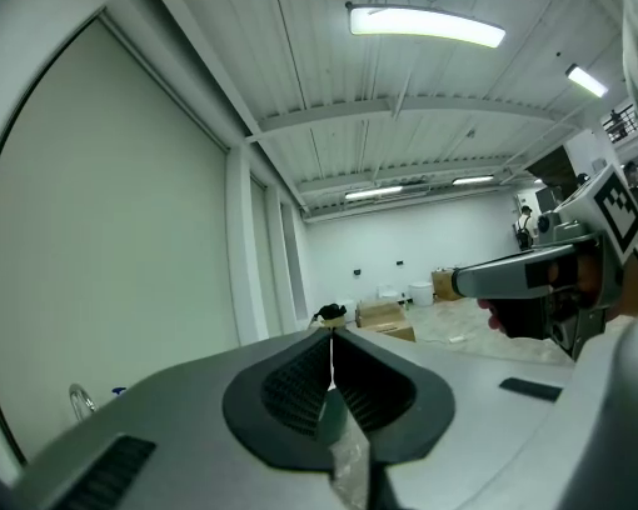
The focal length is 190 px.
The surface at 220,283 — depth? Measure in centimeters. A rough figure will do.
About 140cm.
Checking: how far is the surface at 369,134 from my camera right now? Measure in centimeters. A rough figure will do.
About 219cm.
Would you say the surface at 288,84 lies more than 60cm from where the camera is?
Yep.
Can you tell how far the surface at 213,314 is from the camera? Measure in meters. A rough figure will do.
About 1.24m.
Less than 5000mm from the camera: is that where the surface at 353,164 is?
Yep.
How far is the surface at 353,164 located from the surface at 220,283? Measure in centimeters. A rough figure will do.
About 271cm.
